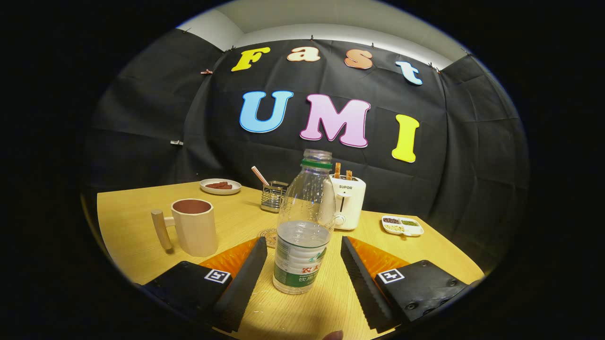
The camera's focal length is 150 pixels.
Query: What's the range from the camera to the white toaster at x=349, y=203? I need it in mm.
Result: 386 millimetres.
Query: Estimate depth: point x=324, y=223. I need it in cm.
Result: 14.7 centimetres.
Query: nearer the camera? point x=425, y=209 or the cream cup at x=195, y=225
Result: The cream cup at x=195, y=225.
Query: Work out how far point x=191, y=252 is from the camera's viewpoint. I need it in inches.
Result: 7.2 inches.
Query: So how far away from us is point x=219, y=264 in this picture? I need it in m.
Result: 0.081 metres.
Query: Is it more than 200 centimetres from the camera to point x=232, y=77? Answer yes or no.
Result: No.
